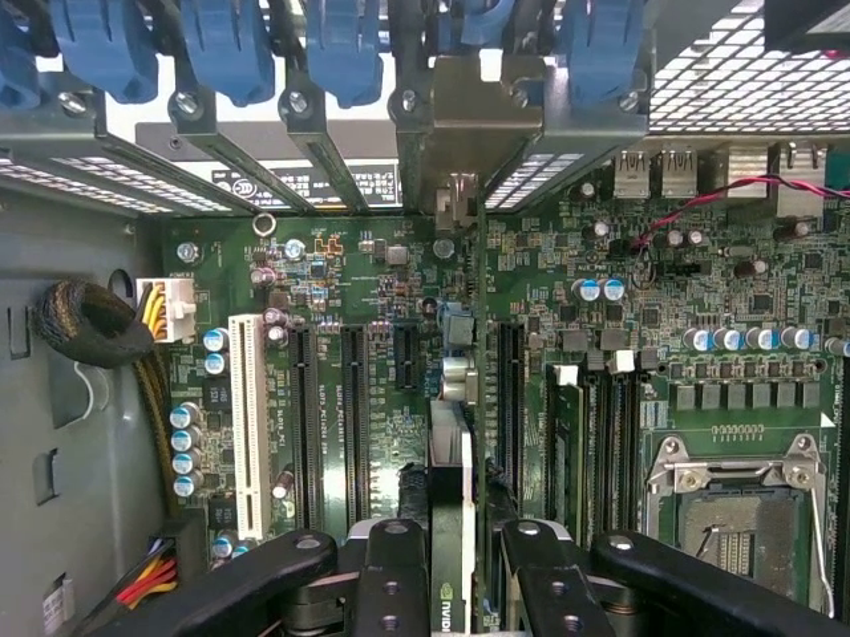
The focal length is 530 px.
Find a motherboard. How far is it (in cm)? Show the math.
Pixel: (662, 378)
Edge pixels: (171, 367), (841, 406)
Apparent span = sqrt((841 - 171)^2 + (406 - 367)^2) = 671 px
Physical span ≈ 27.3 cm
Distance from the camera = focal length * physical span / apparent span = 530 * 27.3 / 671 = 21.6 cm
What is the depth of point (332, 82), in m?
0.087
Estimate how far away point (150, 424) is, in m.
0.204
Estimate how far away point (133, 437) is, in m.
0.193
